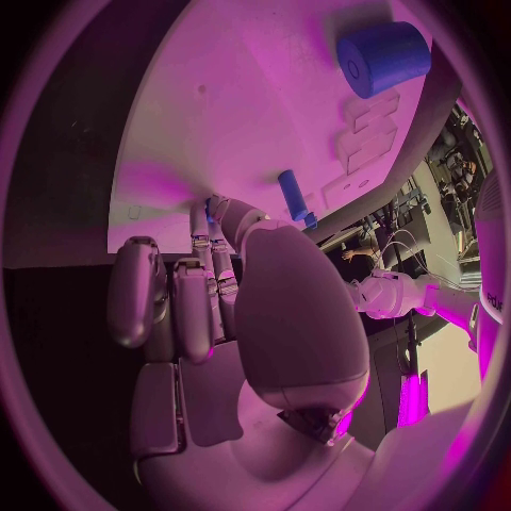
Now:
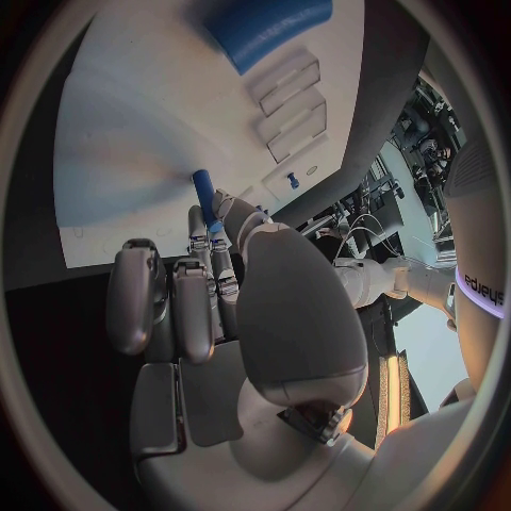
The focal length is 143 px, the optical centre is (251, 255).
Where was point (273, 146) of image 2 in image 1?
[350, 159]
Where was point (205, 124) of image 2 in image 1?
[304, 126]
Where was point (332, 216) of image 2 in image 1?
[360, 228]
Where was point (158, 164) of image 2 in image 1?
[248, 153]
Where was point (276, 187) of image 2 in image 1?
[331, 196]
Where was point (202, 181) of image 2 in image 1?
[288, 181]
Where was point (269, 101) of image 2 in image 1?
[361, 121]
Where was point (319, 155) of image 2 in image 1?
[373, 171]
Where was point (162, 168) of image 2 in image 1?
[250, 159]
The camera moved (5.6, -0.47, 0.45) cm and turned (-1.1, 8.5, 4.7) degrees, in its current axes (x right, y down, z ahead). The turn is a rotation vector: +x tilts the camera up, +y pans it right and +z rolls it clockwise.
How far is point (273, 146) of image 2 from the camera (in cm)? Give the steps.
Same point in image 1: (350, 159)
Lens distortion: too large to triangulate
Depth by eye: about 12.1 cm
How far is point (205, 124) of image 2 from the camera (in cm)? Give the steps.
Same point in image 1: (304, 126)
Lens distortion: too large to triangulate
Depth by eye: about 9.0 cm
